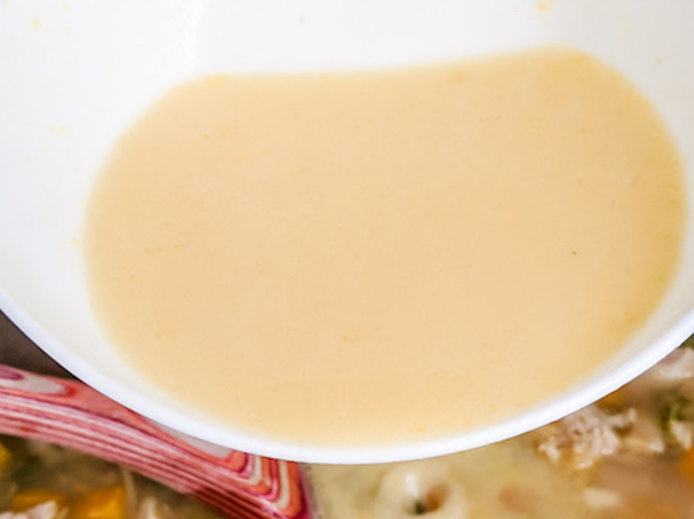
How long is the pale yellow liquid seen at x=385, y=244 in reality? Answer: ~11.0 centimetres
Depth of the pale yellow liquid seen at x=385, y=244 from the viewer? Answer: ~29.1 centimetres
